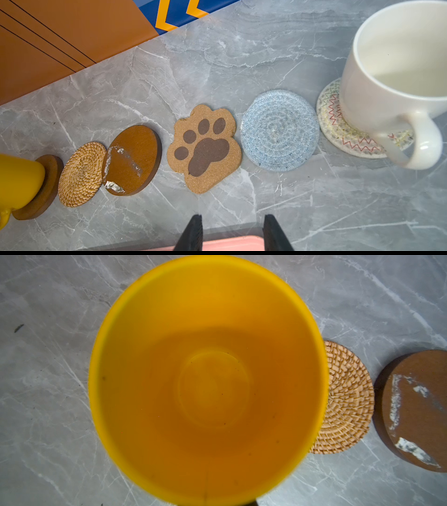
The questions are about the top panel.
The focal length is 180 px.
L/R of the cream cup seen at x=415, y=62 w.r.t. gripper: Right
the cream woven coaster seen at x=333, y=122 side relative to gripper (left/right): Right
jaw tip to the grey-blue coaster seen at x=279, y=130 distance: 16.0 centimeters
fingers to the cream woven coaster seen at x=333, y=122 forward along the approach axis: 13.4 centimeters
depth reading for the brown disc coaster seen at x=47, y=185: 32.2 centimeters
